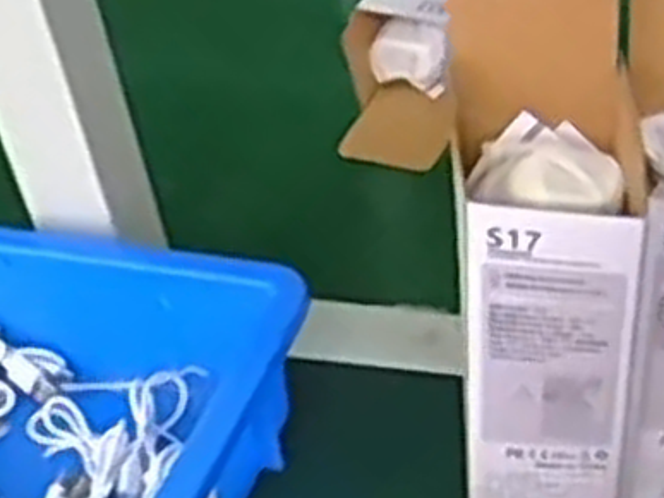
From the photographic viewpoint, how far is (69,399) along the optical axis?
23.82 inches

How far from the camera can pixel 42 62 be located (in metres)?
0.55

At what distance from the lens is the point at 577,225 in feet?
1.33

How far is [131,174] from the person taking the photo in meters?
0.59

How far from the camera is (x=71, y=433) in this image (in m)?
0.59

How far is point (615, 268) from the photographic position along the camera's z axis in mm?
412

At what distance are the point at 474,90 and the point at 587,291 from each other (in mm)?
86

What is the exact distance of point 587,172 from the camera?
0.43 m

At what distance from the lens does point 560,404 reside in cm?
46.1

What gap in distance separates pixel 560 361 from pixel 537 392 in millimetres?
17

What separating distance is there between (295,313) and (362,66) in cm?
29.3

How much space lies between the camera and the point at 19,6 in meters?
0.53

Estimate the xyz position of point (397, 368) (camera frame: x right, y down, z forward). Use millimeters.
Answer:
(33, 59, 604)

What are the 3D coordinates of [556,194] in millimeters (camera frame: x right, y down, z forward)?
(79, -19, 423)

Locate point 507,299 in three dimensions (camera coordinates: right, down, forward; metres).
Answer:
(0.063, 0.018, 0.434)
